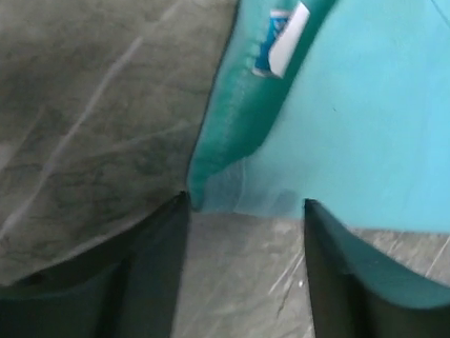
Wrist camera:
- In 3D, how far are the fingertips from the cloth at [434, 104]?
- It measures 13.7 centimeters.
